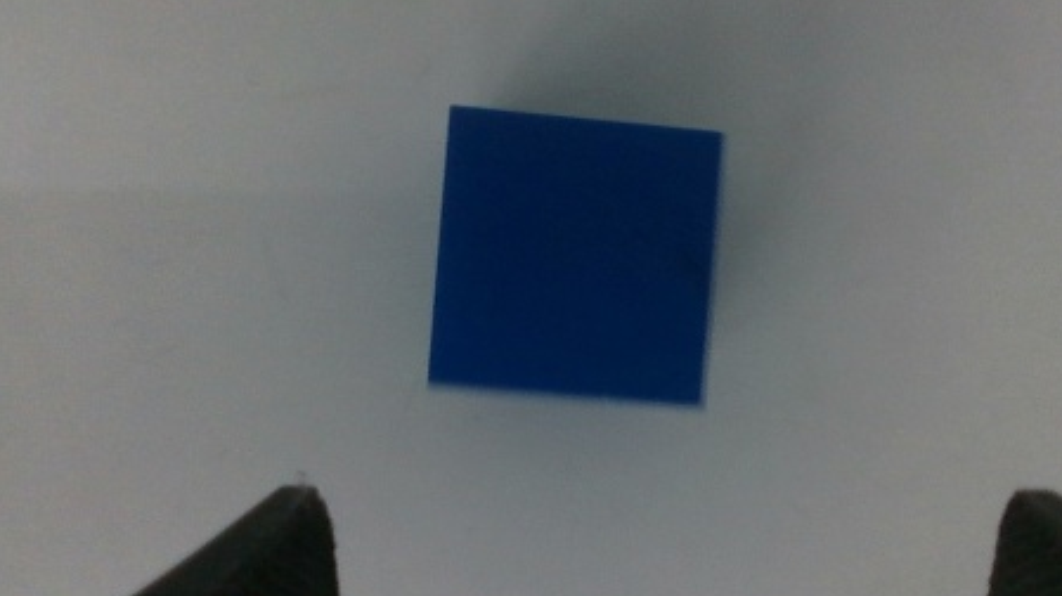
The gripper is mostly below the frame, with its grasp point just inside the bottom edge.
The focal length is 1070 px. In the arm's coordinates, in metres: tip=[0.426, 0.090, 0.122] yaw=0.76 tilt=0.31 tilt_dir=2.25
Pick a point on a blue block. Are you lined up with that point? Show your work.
Blue block: pixel (578, 240)
Going straight down, the gripper lands at: (616, 406)
Gap right in the image: about -0.009 m
Gap up in the image: about 0.037 m
Image right, in the arm's axes = (cos(yaw), sin(yaw)) = (cos(0.76), sin(0.76)) = (0.725, 0.689)
Image up, in the arm's axes = (-sin(yaw), cos(yaw)) = (-0.689, 0.725)
Move = gap right * image right + gap up * image up = -0.009 * (0.725, 0.689) + 0.037 * (-0.689, 0.725) = (-0.032, 0.021) m
Target = tip + move = (0.426, 0.090) + (-0.032, 0.021) = (0.394, 0.111) m
Length of the move = sqrt((-0.032)^2 + 0.021^2) = 0.038 m
Lined up (within 0.02 m)? 0.038 >= 0.02, so no
